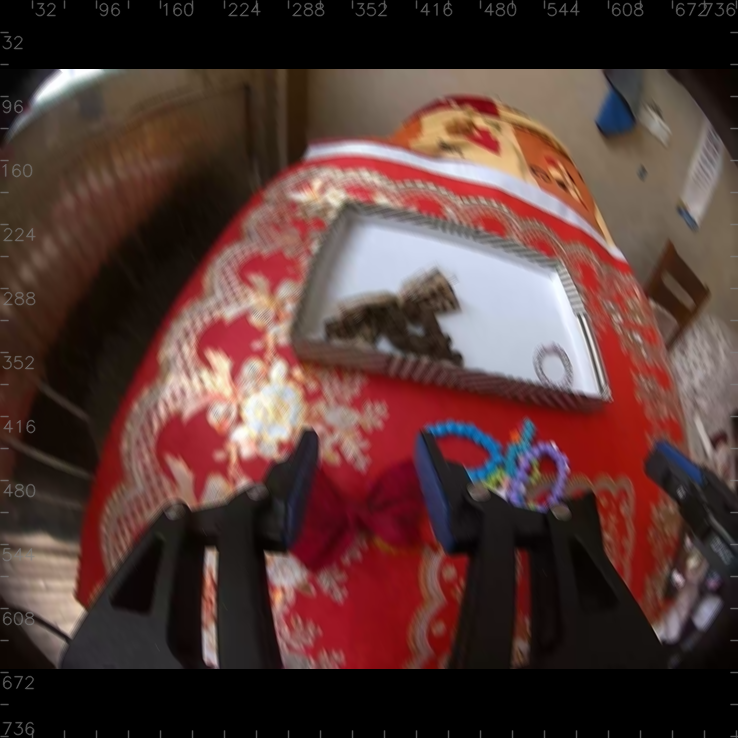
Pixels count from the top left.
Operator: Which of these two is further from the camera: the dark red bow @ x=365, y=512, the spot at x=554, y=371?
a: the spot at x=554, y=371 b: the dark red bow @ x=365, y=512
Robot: a
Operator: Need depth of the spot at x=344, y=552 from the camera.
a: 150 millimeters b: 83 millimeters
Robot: a
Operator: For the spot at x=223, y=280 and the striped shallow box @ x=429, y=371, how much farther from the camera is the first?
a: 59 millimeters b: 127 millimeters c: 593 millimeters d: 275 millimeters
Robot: a
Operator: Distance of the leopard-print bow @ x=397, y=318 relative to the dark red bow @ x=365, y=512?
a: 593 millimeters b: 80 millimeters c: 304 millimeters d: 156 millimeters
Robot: d
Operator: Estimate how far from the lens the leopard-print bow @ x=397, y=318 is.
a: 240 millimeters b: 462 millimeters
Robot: a
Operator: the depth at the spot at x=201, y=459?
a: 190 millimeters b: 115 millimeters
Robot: a
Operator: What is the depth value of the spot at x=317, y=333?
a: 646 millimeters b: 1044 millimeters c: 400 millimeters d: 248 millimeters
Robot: d
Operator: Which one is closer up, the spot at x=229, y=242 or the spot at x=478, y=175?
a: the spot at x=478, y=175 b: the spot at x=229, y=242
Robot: b
